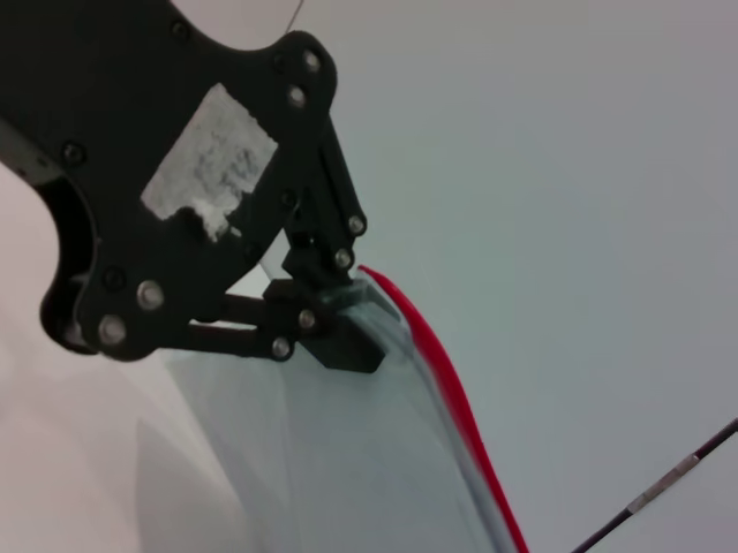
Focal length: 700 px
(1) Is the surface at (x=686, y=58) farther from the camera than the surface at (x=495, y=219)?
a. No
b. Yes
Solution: a
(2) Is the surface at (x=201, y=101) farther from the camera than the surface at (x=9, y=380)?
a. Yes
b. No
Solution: b
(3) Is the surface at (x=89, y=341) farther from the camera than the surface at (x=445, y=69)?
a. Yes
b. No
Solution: b
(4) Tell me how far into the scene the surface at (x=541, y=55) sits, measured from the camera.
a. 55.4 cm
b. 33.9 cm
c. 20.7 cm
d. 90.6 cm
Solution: b
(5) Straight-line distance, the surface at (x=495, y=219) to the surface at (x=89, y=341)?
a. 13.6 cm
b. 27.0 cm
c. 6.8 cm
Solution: b
